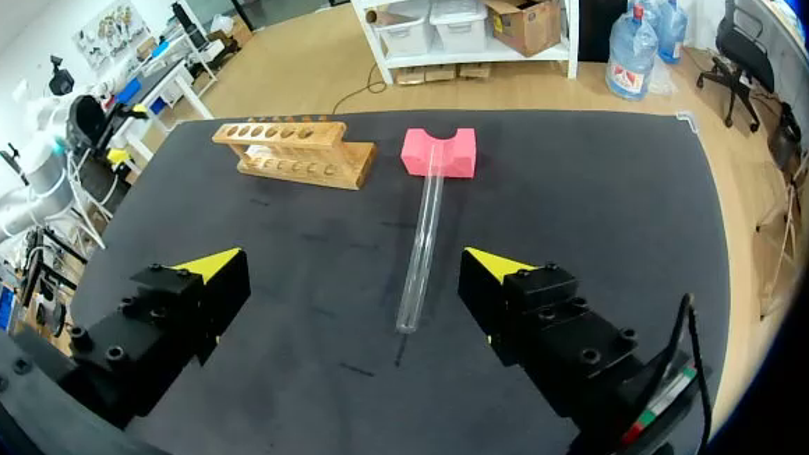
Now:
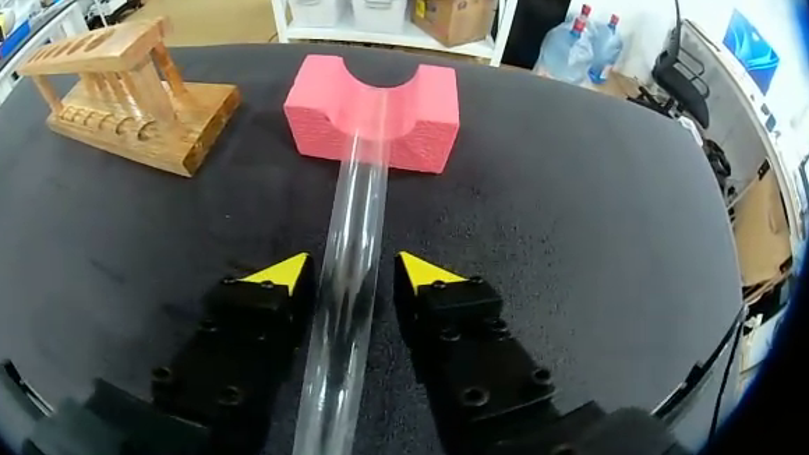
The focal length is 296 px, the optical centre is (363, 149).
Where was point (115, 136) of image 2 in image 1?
[307, 173]
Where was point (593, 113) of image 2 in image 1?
[579, 129]
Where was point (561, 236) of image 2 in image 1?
[532, 205]
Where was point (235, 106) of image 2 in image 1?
[374, 154]
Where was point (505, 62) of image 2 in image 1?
[583, 60]
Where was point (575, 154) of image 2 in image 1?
[554, 160]
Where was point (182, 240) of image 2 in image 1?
[358, 217]
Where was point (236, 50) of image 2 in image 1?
[365, 117]
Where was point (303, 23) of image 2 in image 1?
[399, 53]
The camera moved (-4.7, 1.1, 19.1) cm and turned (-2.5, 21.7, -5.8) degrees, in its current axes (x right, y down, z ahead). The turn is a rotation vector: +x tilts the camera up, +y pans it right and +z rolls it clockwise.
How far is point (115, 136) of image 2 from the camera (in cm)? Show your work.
Same point in image 1: (307, 173)
Lens distortion: too large to triangulate
Estimated depth ≈ 15.4 cm
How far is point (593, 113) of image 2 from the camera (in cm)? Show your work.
Same point in image 1: (579, 129)
Lens distortion: too large to triangulate
Estimated depth ≈ 19.0 cm
